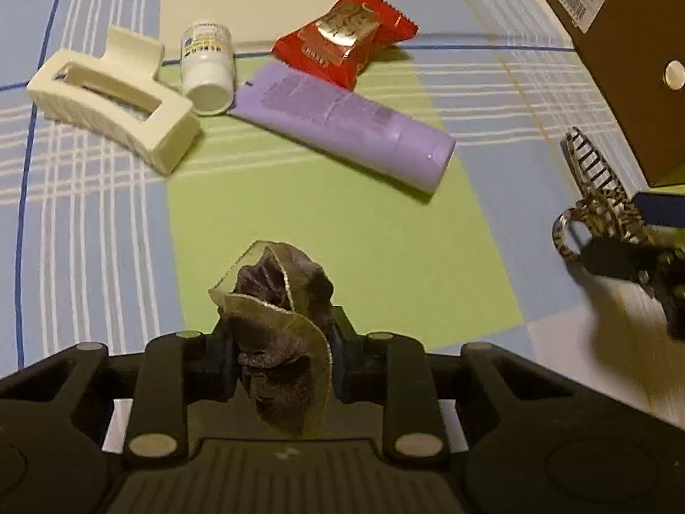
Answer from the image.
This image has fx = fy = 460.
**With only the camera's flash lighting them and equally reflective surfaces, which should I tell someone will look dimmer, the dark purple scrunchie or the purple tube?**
the purple tube

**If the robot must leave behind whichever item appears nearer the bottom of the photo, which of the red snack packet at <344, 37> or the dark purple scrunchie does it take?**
the red snack packet

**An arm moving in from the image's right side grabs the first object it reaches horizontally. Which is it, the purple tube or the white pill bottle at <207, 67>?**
the purple tube

